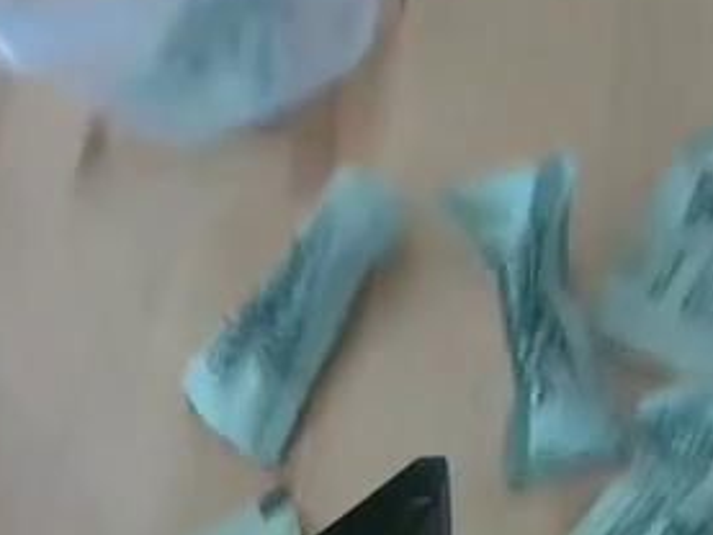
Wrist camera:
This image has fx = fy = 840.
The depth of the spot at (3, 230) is 9.3 in.
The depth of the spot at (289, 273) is 7.0 in.
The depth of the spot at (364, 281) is 7.2 in.
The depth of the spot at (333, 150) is 7.9 in.
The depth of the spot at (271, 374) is 6.8 in.
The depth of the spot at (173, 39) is 7.1 in.
